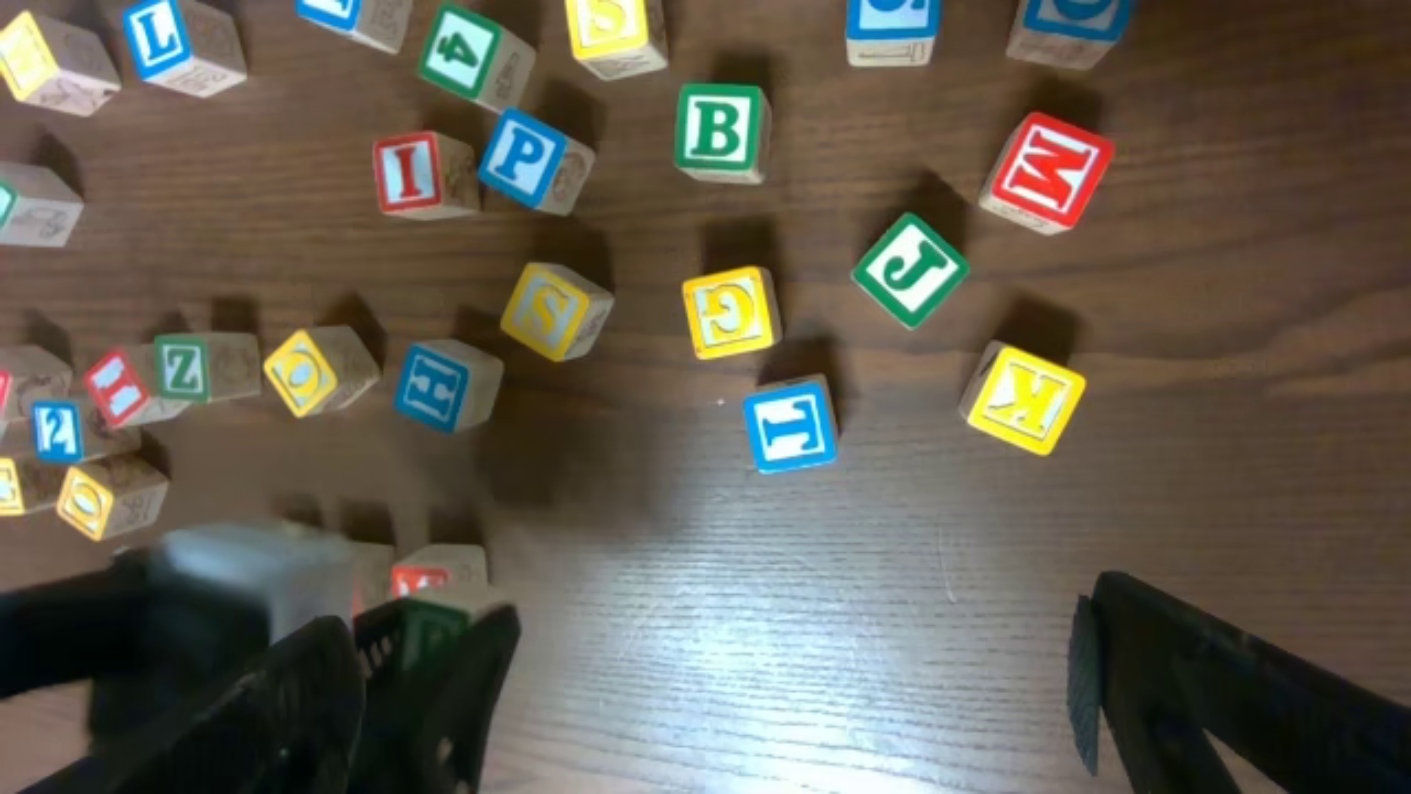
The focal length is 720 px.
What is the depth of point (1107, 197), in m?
0.26
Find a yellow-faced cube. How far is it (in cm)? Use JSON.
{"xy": [733, 309], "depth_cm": 26.5}
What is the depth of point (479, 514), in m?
0.34
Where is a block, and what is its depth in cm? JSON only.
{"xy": [1041, 186], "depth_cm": 23.5}
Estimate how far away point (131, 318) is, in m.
0.37
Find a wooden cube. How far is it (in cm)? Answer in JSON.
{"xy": [320, 367], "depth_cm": 31.1}
